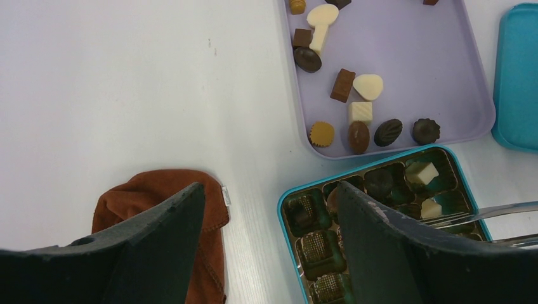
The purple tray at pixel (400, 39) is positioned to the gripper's right.
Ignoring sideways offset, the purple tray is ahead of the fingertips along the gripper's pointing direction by 25 cm.
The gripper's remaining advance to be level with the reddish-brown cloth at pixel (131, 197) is 7 cm.
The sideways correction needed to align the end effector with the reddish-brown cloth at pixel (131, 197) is 16 cm left.
